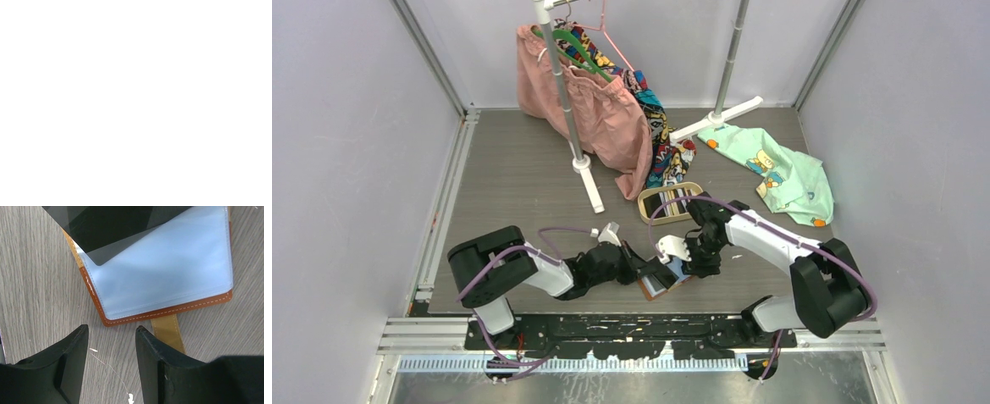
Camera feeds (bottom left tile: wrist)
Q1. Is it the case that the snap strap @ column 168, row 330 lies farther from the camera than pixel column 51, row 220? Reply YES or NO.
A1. YES

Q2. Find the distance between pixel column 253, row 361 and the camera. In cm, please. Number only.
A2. 3.6

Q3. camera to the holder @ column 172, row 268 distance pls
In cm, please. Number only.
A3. 12.2

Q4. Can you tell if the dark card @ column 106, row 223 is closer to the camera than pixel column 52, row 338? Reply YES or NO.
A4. YES

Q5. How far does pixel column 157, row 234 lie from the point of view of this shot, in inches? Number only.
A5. 4.4

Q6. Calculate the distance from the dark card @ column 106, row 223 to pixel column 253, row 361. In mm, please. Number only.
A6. 98

